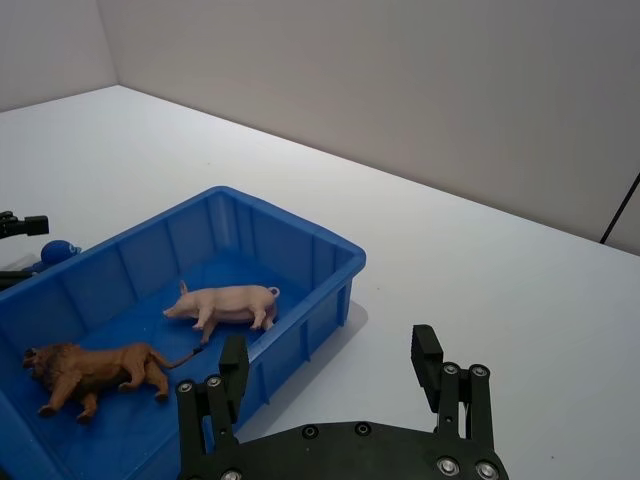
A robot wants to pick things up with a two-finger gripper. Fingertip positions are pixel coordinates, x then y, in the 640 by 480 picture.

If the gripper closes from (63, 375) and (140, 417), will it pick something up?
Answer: No

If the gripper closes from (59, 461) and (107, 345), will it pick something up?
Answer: Yes

